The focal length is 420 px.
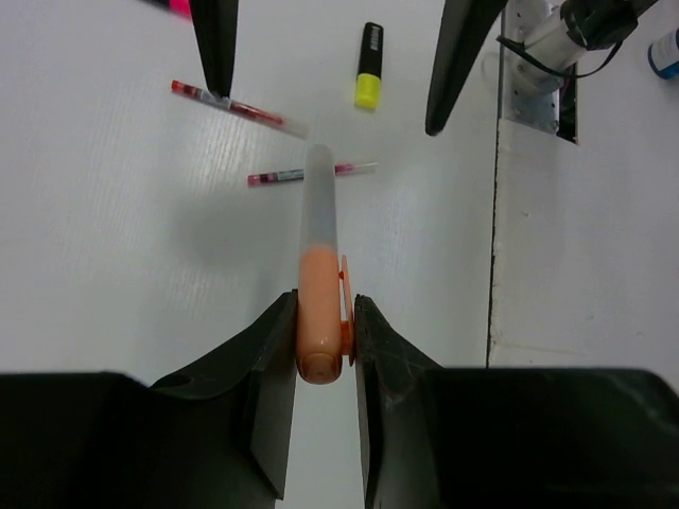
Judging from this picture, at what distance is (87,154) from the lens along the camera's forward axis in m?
0.37

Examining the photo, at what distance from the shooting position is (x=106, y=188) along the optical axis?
14.76 inches

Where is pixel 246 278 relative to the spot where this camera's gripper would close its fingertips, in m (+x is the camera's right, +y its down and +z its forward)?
(-0.087, 0.004, 0.252)

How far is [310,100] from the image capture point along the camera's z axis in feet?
1.49

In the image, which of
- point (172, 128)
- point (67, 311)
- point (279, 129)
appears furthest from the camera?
point (279, 129)

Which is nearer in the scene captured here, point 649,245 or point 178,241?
point 178,241

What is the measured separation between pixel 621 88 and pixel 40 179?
0.75m

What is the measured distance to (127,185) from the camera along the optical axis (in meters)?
0.38

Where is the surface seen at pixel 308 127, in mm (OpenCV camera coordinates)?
(-38, -137, 448)

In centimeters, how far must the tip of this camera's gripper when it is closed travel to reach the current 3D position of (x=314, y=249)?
2.1

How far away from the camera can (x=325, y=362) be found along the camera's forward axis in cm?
12.1

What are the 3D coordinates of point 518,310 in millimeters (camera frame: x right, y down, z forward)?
(207, 65, 490)

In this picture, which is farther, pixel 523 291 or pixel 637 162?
pixel 637 162

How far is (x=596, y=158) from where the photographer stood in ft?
1.88

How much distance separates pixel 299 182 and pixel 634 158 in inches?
19.76

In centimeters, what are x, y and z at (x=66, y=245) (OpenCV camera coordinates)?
(-24.0, -0.8, 35.7)

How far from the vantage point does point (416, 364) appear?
8.6 cm

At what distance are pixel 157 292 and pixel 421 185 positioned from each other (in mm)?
302

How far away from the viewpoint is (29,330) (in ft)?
1.11

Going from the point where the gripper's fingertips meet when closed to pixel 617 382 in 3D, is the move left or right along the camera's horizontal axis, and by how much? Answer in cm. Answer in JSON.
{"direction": "right", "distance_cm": 2.9}

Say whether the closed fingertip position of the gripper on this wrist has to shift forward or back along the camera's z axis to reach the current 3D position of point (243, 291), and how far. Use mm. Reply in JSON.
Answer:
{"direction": "forward", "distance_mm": 249}

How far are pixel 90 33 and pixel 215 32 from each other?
1.169 feet

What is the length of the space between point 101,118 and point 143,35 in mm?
98

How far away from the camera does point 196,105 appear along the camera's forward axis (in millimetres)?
413

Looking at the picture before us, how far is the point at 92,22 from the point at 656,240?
73.9 cm

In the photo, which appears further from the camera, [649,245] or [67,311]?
[649,245]

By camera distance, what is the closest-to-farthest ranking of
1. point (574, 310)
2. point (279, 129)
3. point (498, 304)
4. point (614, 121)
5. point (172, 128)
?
point (172, 128) → point (279, 129) → point (498, 304) → point (574, 310) → point (614, 121)
